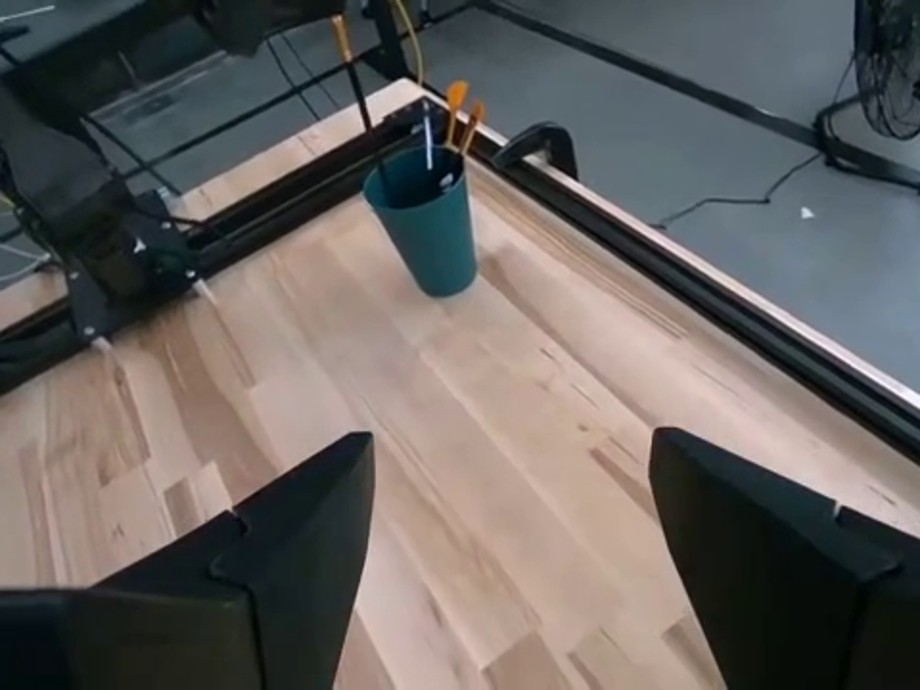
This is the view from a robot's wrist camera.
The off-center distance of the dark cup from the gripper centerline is 0.034 meters left.
